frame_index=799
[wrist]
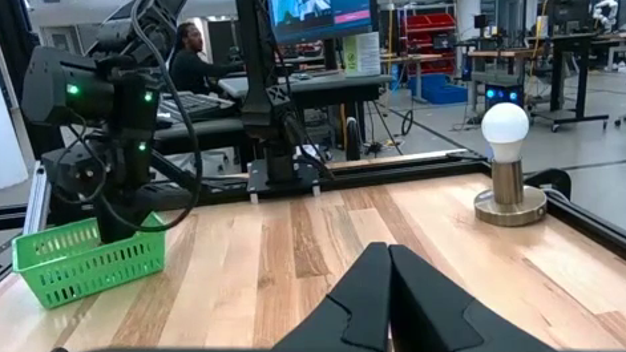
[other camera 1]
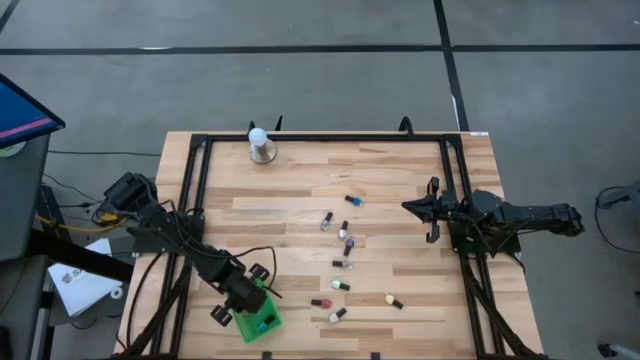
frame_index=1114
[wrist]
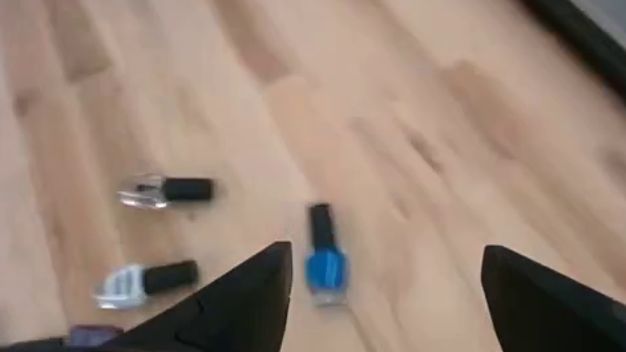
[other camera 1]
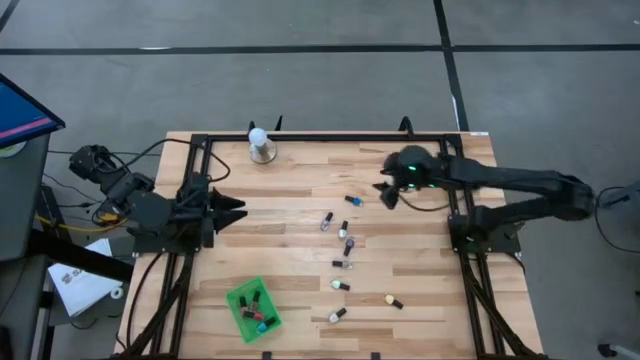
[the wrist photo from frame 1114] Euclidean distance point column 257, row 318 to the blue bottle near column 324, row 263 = 18.0 centimetres
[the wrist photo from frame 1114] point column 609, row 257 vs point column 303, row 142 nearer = point column 609, row 257
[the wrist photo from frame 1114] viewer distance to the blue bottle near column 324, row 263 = 25.5 centimetres
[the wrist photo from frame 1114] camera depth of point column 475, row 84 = 31.9 centimetres
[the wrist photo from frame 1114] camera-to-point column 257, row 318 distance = 7.7 centimetres
